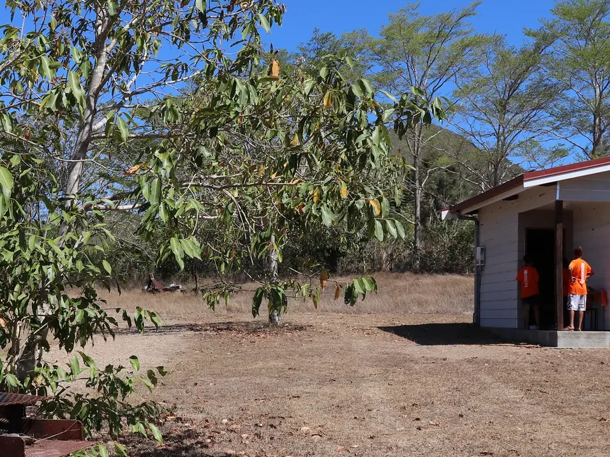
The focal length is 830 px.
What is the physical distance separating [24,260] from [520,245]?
45.4 ft

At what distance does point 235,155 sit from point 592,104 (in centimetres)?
4112

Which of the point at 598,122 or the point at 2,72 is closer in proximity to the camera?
the point at 2,72

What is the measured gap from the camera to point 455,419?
8.06 m

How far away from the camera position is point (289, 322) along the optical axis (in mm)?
21175

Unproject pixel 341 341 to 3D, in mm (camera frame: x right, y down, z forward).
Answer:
(689, 2205, 16165)

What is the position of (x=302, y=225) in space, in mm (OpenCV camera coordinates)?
(-20, -14, 4955)

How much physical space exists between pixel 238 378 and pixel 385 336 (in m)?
6.43

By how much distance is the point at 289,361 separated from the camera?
43.0ft

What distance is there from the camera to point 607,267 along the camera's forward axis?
1548 cm

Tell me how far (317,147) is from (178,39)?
1610 mm

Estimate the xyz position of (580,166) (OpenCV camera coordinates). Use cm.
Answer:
(465, -105, 1455)

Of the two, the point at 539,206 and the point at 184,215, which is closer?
the point at 184,215

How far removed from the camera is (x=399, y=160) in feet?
19.4

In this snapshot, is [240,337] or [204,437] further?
[240,337]

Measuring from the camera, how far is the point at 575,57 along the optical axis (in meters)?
43.1

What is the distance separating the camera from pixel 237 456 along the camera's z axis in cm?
668

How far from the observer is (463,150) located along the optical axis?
49.1 meters

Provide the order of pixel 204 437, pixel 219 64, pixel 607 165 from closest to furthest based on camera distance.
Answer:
pixel 219 64 < pixel 204 437 < pixel 607 165

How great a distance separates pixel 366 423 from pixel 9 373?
414cm

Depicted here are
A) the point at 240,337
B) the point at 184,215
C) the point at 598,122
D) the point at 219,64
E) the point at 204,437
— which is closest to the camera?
the point at 184,215

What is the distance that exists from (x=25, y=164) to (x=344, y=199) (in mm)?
1702

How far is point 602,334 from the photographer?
584 inches
